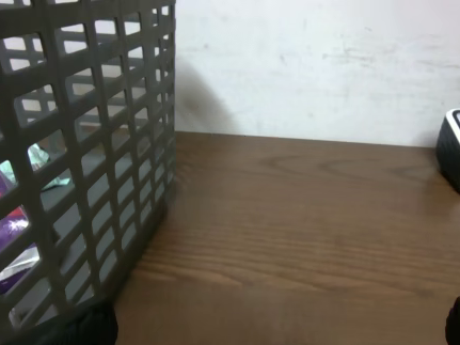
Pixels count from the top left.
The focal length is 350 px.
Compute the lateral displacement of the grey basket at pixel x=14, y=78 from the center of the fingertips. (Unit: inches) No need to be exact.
4 to the left
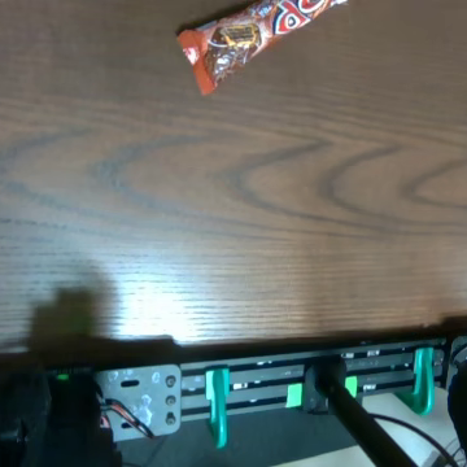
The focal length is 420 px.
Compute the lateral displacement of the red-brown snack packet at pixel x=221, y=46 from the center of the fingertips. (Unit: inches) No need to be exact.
1 to the left
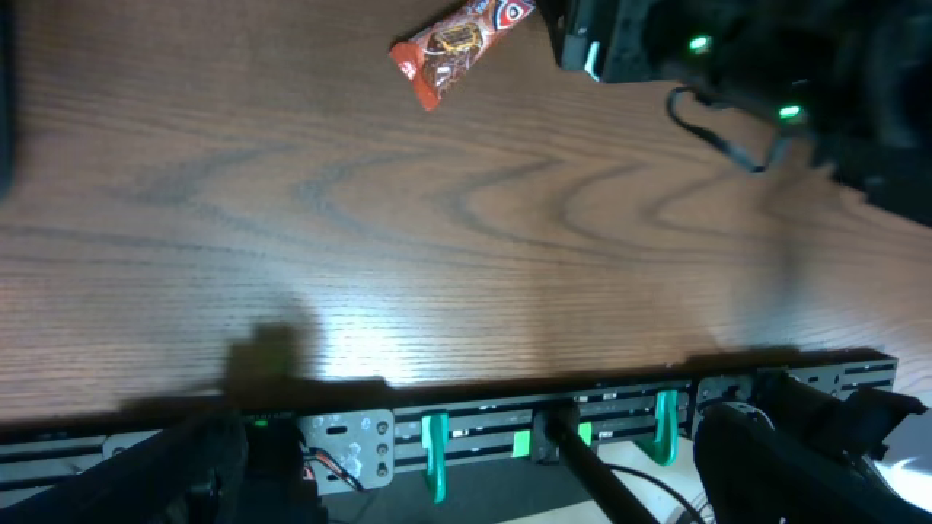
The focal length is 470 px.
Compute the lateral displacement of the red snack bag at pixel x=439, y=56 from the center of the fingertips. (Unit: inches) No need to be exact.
1 to the left
